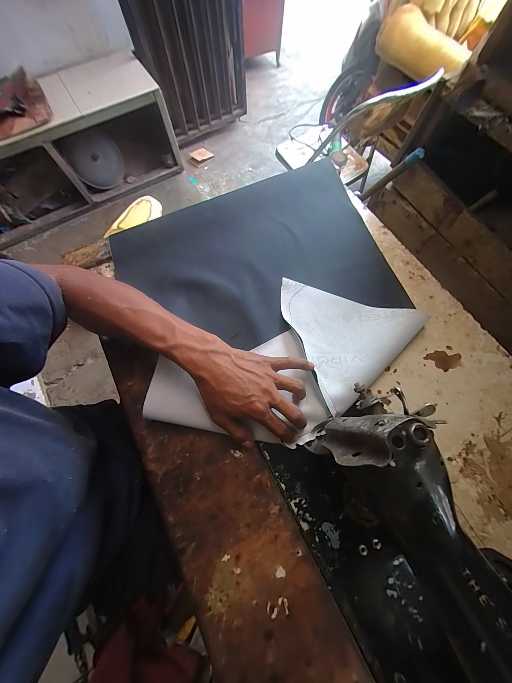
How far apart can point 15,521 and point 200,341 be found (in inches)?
8.44

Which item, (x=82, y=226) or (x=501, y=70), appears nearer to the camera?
(x=501, y=70)

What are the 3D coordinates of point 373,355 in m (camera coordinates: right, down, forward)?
(0.180, 0.021, 0.342)

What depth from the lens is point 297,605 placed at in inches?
10.43

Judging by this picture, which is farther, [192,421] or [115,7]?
[115,7]

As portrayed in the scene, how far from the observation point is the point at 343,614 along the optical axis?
0.871ft

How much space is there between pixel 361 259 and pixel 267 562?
505 millimetres

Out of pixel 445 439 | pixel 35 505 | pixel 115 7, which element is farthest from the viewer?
pixel 115 7

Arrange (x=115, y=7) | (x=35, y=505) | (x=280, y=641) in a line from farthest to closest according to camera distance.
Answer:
(x=115, y=7)
(x=280, y=641)
(x=35, y=505)

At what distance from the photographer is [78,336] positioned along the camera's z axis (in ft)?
3.529

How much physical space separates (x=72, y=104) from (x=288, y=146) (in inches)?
39.54

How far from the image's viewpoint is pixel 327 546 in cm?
28.5

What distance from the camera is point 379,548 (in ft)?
0.922

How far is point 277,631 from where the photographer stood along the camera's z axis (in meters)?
0.257

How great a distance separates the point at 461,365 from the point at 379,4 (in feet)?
7.685

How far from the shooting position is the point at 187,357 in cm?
26.6

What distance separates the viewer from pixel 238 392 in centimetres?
26.7

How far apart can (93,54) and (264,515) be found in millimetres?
1780

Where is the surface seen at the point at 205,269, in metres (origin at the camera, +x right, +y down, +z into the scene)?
(-0.096, -0.136, 0.420)

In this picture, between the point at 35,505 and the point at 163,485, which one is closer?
the point at 35,505

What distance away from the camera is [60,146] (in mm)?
1021

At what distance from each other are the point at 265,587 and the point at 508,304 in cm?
65.8

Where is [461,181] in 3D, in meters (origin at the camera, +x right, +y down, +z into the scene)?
(0.438, -0.341, 0.478)
